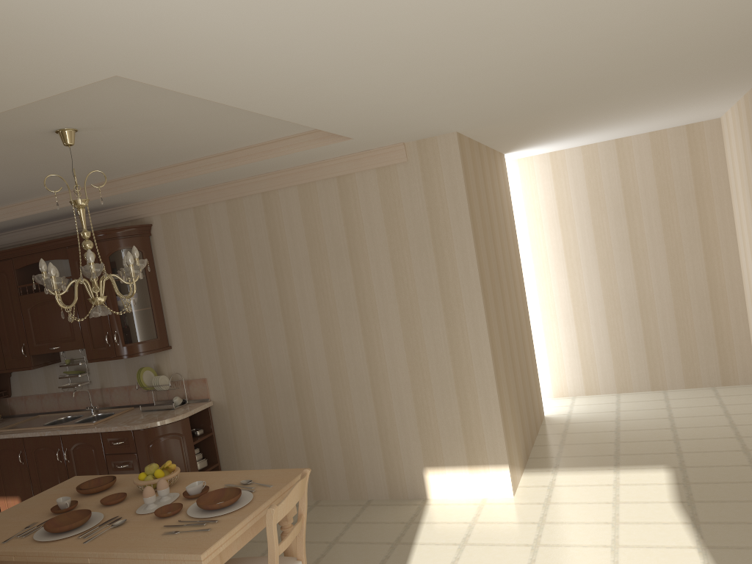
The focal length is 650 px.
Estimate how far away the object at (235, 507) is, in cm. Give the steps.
Opposite edges: (187, 513), (253, 497)
Real span ~ 31.1 cm
Span in the image = sqrt((253 - 187)**2 + (513 - 497)**2) = 68 px
Depth = focal length * real span / span in the image = 650 * 31.1 / 68 = 297.3 cm
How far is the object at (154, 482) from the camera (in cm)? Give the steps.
Opposite edges: (133, 483), (180, 472)
Real span ~ 25.2 cm
Span in the image = sqrt((180 - 133)**2 + (483 - 472)**2) = 48 px
Depth = focal length * real span / span in the image = 650 * 25.2 / 48 = 341.2 cm
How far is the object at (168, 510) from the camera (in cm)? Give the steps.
Opposite edges: (154, 514), (183, 505)
Real span ~ 13.6 cm
Span in the image = sqrt((183 - 154)**2 + (514 - 505)**2) = 30 px
Depth = focal length * real span / span in the image = 650 * 13.6 / 30 = 294.7 cm
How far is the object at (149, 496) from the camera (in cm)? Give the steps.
Opposite edges: (146, 486), (151, 505)
Real span ~ 9.6 cm
Span in the image = sqrt((151 - 146)**2 + (505 - 486)**2) = 20 px
Depth = focal length * real span / span in the image = 650 * 9.6 / 20 = 312.0 cm
